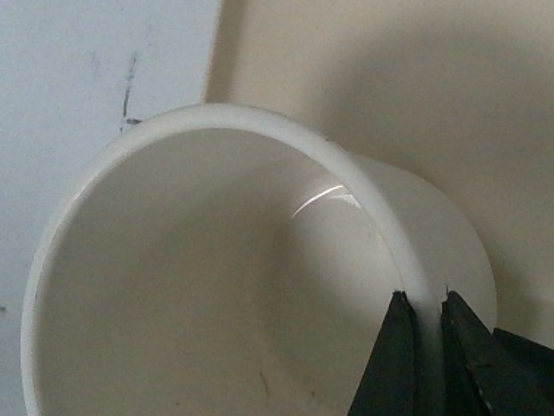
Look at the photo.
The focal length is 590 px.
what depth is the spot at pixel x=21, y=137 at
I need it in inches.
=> 11.4
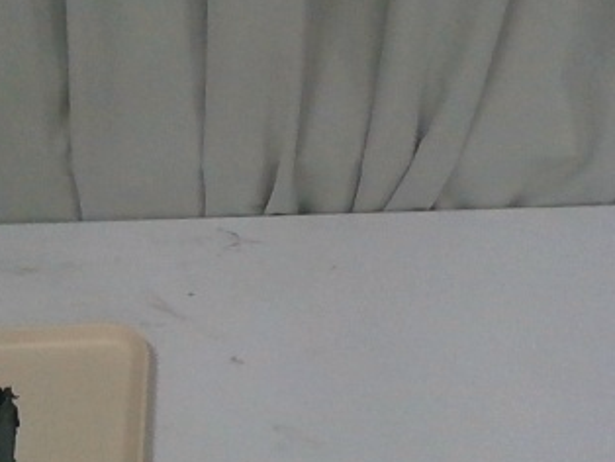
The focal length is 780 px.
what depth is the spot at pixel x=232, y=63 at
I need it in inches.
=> 21.5
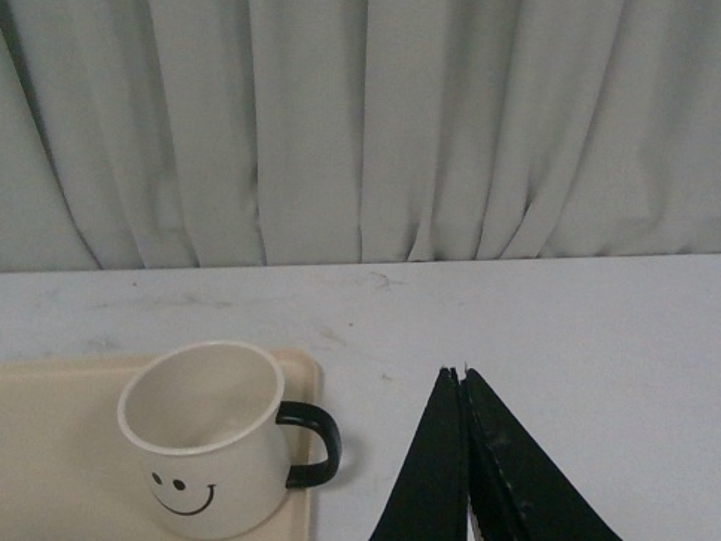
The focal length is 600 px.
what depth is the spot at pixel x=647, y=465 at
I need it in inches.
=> 16.3
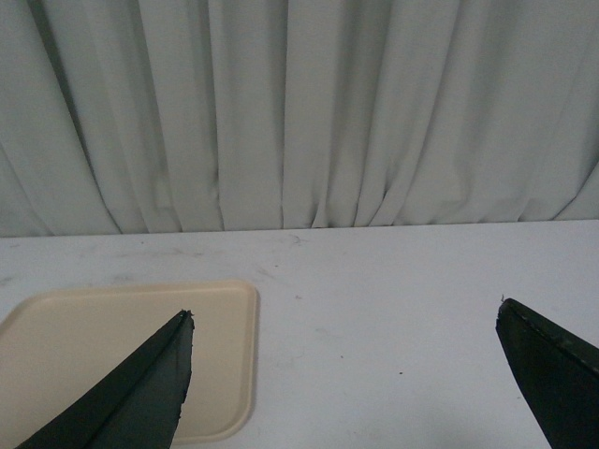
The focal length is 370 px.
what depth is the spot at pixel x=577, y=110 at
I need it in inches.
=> 21.2
